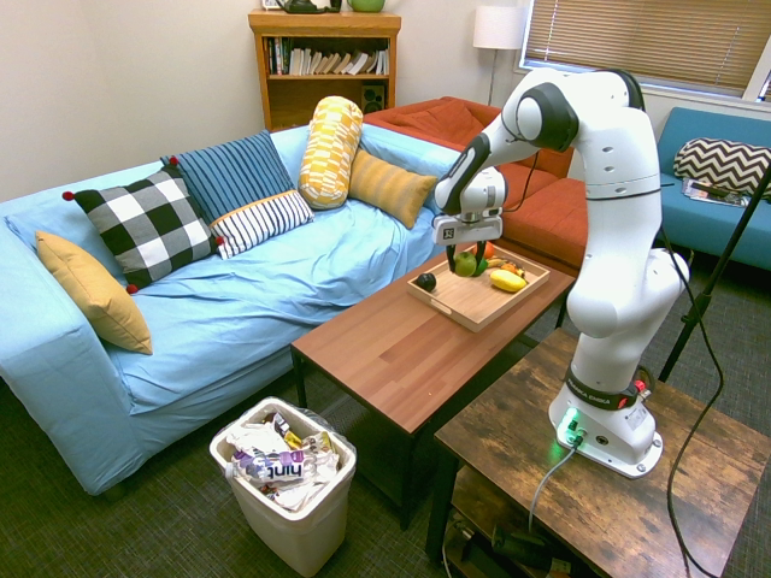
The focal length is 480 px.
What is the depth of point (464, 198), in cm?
114.1
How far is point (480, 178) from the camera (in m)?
1.168
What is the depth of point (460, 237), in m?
1.342
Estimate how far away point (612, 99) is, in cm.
78.5
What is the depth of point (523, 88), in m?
0.897
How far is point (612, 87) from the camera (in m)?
0.786
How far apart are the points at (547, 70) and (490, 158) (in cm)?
19.6
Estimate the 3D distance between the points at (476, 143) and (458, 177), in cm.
9.8
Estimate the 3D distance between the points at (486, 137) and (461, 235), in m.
0.373
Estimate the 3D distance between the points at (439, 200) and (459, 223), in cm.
16.1
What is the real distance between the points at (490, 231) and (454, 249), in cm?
11.3
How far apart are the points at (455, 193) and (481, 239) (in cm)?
27.4
